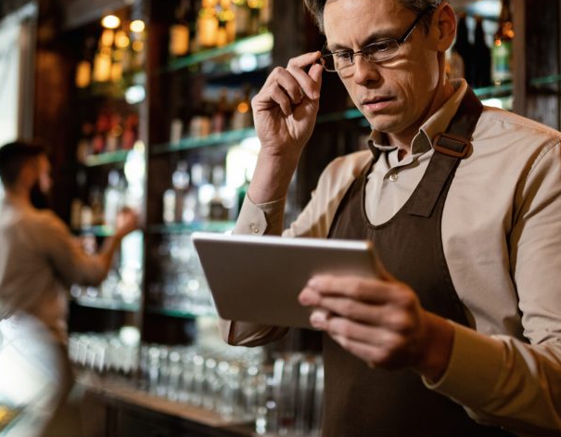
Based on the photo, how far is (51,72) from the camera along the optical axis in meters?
5.18

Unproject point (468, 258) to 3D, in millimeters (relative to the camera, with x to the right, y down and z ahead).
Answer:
(321, 68, 1450)

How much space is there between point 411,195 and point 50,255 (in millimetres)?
2717

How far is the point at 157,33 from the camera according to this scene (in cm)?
440

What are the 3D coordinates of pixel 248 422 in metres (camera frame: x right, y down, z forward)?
(-0.12, 0.74, 3.09)

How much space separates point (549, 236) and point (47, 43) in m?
4.39

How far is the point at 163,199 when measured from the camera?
14.4ft

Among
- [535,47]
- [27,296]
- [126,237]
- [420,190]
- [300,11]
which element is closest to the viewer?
[420,190]

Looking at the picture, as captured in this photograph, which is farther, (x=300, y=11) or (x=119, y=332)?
(x=119, y=332)

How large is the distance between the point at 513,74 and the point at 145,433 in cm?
204

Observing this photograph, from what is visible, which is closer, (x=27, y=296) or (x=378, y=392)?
(x=378, y=392)

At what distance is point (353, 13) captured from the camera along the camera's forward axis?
5.10 feet

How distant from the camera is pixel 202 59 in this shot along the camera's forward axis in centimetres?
422

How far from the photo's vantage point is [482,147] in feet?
4.98

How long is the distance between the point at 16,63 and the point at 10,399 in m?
4.69

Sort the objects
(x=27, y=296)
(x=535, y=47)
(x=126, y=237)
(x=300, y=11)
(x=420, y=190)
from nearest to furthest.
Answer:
(x=420, y=190) < (x=535, y=47) < (x=300, y=11) < (x=27, y=296) < (x=126, y=237)

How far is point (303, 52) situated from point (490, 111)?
1780 mm

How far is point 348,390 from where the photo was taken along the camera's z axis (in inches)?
63.0

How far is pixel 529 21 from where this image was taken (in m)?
2.56

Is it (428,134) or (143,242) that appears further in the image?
(143,242)

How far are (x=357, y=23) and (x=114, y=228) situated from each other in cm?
344

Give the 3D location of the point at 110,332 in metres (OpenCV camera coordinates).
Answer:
(-1.05, 0.70, 5.21)

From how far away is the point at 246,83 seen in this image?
4.27 meters
